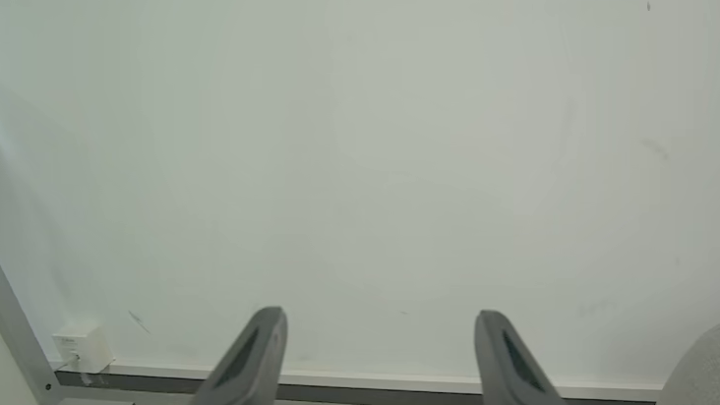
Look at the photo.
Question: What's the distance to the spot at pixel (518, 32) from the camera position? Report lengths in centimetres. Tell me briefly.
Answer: Looks like 60 centimetres.

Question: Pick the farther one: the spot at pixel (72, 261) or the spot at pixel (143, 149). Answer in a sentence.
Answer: The spot at pixel (72, 261) sits farther back.

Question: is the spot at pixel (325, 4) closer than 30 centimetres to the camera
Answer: no

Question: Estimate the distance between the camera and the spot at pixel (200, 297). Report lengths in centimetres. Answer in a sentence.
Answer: It's roughly 88 centimetres from the lens.

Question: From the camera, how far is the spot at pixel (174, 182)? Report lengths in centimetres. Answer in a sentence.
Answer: It's roughly 81 centimetres from the lens.

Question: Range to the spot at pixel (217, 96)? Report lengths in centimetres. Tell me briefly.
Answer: Roughly 75 centimetres.

